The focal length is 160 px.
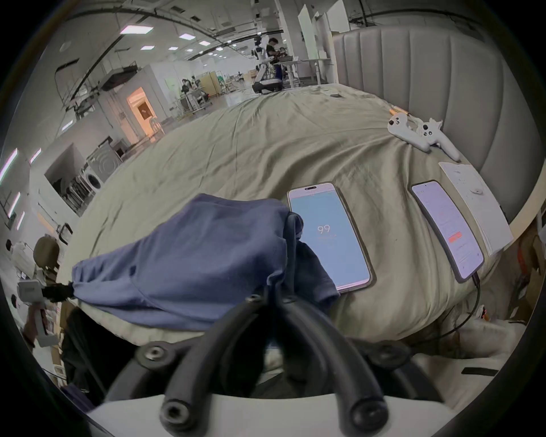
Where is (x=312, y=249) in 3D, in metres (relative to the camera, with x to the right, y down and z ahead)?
(0.044, 0.034, 0.177)

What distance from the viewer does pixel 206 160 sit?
0.38 metres

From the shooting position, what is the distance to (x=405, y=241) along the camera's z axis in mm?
152

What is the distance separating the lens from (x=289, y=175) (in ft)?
0.87

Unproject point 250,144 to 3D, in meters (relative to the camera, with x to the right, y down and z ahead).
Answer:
(-0.056, -0.184, 0.372)

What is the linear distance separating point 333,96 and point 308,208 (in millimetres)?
632

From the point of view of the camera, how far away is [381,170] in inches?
8.99

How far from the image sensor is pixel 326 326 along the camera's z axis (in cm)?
6.1

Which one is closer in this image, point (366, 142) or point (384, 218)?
point (384, 218)

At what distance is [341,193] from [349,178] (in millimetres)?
39

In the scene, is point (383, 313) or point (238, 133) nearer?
point (383, 313)

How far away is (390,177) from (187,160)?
0.51 meters

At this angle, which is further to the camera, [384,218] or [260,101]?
[260,101]

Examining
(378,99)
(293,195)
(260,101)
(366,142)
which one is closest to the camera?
(293,195)

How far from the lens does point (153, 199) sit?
1.098 ft

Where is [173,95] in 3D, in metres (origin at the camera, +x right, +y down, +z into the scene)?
(-4.186, -5.169, 4.571)

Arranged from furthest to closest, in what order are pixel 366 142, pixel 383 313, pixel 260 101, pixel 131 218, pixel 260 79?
pixel 260 79 > pixel 260 101 > pixel 131 218 > pixel 366 142 > pixel 383 313

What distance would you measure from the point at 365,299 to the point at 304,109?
0.57 m

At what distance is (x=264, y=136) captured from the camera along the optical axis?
0.38 metres

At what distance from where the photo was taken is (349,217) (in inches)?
7.47

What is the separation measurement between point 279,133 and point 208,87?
7.58 meters

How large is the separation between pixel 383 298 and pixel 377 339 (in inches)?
1.68

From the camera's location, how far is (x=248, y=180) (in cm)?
28.2
